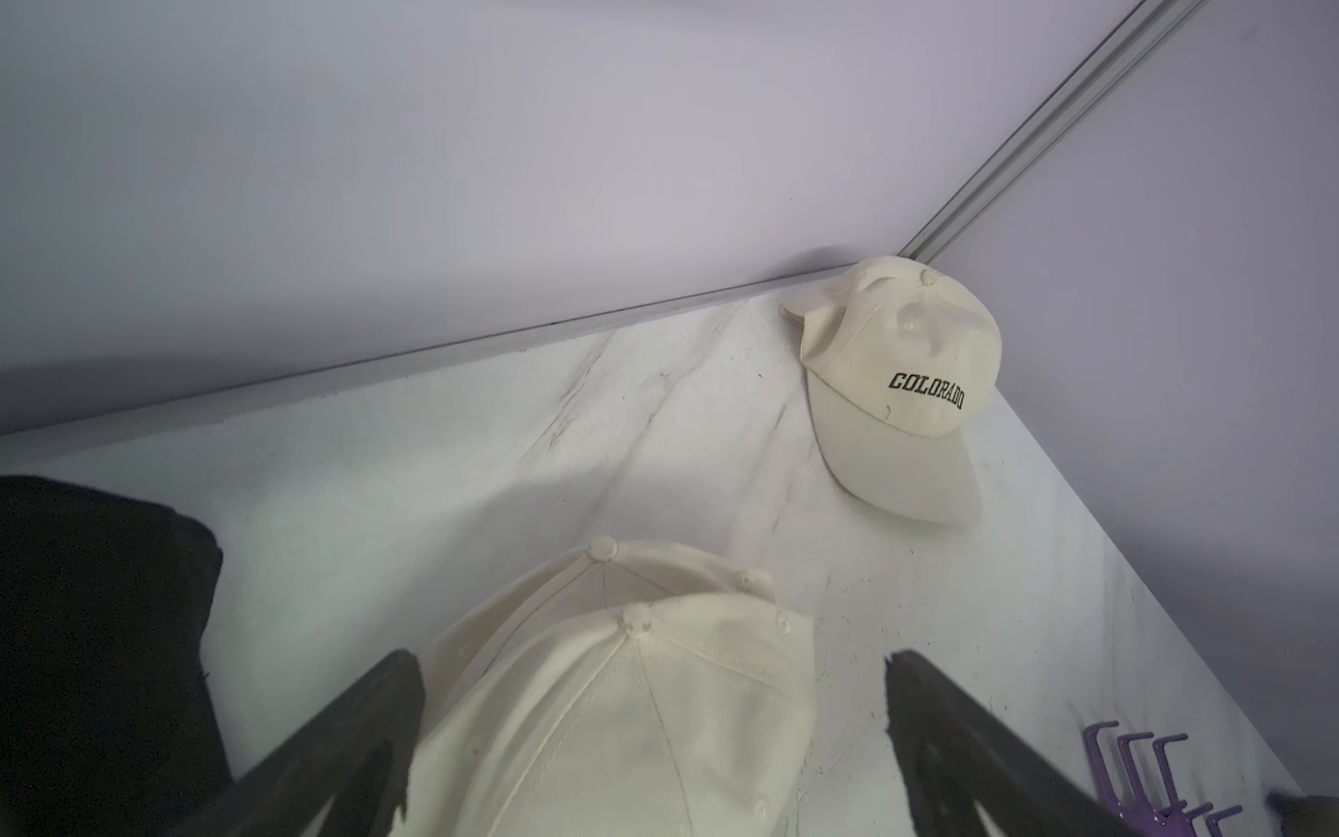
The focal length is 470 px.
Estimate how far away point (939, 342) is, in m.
0.395
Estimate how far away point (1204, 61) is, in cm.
40.0
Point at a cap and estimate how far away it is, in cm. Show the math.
Location: (899, 344)
Endpoints: (874, 257), (943, 522)
Size in pixels = sqrt((943 - 874)**2 + (522 - 257)**2) = 274 px
True size ~ 22.6 cm
Depth = focal length * true size / size in pixels = 470 * 22.6 / 274 = 38.8 cm
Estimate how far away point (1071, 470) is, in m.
0.544
